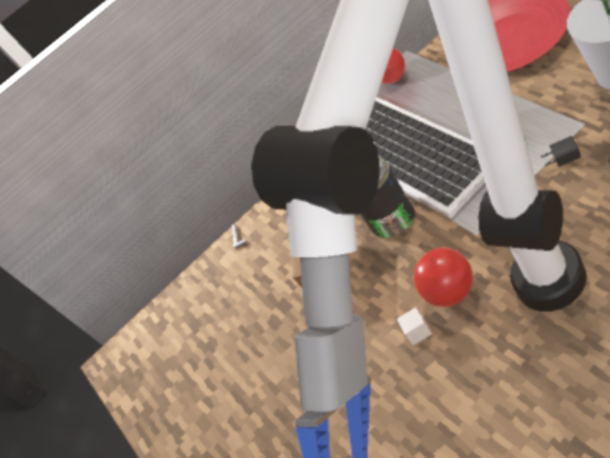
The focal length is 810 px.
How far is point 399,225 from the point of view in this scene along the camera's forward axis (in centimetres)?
120.6

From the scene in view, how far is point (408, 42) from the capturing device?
1.91 metres

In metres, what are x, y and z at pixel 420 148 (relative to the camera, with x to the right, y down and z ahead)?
(0.186, -0.131, 1.298)

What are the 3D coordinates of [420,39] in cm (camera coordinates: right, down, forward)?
(27.6, -45.9, 192.7)

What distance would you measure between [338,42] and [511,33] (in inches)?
32.06

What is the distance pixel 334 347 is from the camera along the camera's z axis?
654mm

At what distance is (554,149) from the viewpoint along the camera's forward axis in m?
1.14

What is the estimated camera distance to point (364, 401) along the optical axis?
734 mm

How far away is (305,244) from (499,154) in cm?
30.6

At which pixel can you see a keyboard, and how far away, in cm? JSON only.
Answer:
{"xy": [426, 157], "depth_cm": 128.0}

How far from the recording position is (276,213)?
1.40 metres

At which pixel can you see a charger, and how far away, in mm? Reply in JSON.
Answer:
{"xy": [563, 151], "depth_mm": 1132}

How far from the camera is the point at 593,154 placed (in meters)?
1.13

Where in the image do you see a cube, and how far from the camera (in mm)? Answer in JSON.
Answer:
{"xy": [414, 325], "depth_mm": 1064}

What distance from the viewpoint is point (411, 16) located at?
1.89 m

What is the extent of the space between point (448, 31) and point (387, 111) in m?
0.61
